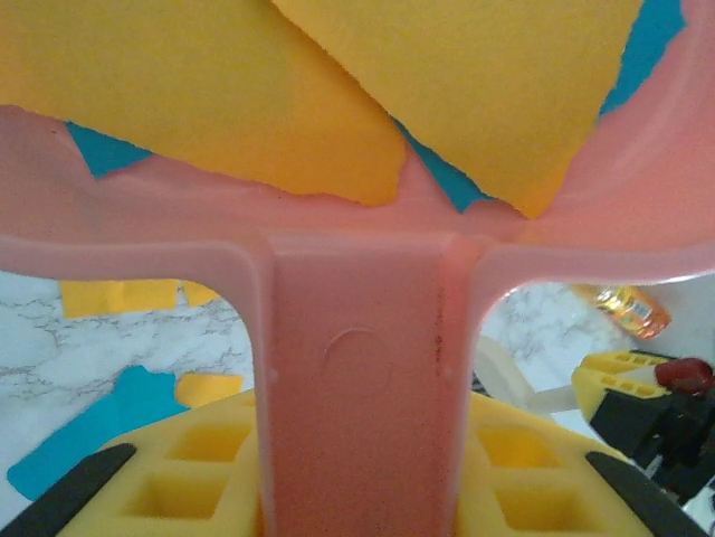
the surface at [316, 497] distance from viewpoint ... 6 centimetres
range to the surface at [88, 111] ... 7 centimetres
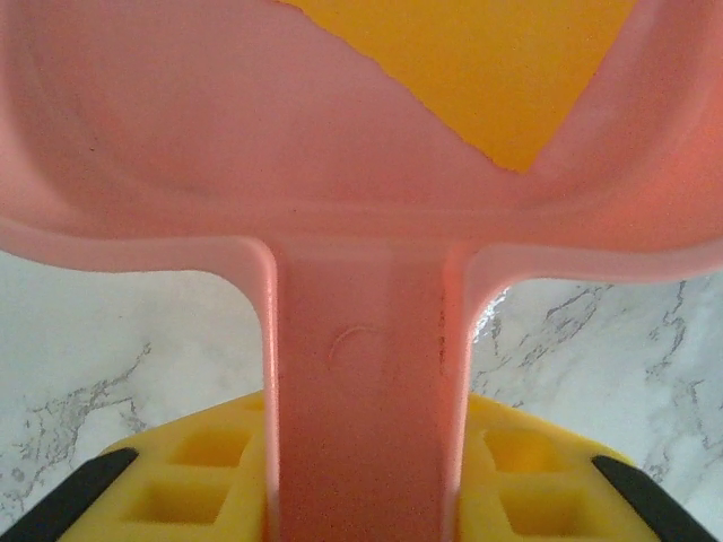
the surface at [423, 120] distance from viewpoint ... 9 centimetres
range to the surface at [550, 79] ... 9 centimetres
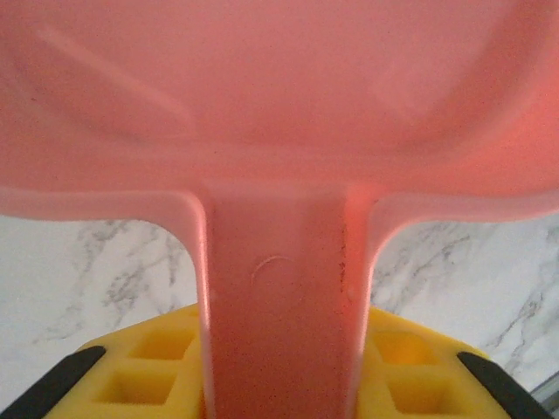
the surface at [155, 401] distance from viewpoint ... 6 centimetres
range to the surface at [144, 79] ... 8 centimetres
